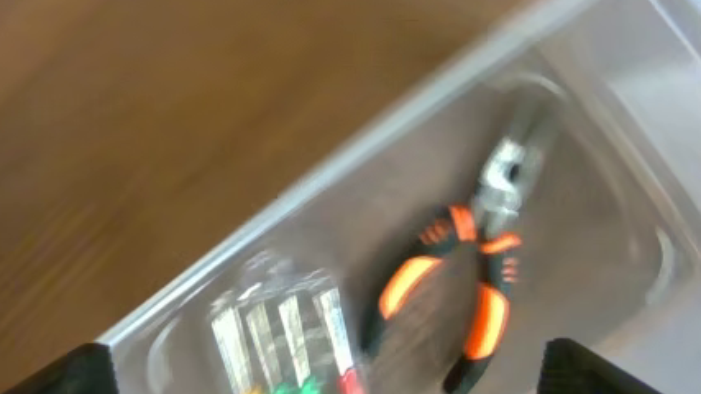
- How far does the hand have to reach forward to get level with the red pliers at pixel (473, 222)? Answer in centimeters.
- About 17.7 cm along the axis.
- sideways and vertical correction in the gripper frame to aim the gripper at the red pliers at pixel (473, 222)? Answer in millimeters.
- You'd move 76 mm to the right and 74 mm down.
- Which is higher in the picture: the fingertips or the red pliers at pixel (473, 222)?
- The red pliers at pixel (473, 222) is higher in the picture.
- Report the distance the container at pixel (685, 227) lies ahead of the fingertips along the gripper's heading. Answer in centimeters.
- 17.5 cm or so.
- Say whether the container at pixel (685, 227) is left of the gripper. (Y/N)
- N.
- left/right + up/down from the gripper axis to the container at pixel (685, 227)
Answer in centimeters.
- To center the container at pixel (685, 227) on the tool axis, the gripper moves 19.1 cm to the right and 7.6 cm down.
